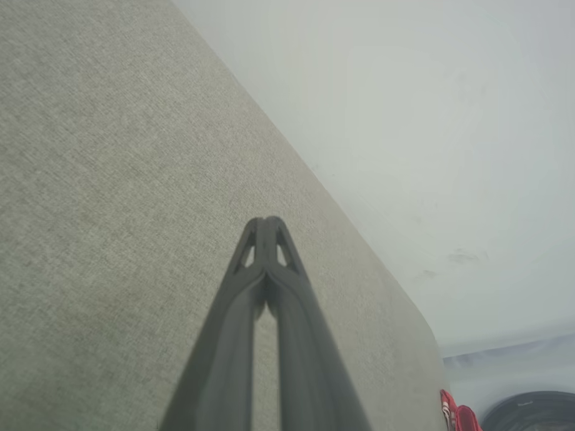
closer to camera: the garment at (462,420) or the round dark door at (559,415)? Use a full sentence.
Of the garment at (462,420) and the round dark door at (559,415), the camera is closer to the garment.
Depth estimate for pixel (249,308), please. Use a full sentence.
Pixel (249,308) lies at roughly 7.2 centimetres from the camera.
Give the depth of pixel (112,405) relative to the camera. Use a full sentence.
From the viewpoint of this photo, pixel (112,405) is 13.9 centimetres away.
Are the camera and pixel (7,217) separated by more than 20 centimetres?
no
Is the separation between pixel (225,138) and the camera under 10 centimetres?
no
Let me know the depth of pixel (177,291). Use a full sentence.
The estimated depth of pixel (177,291) from the camera is 18.4 centimetres.
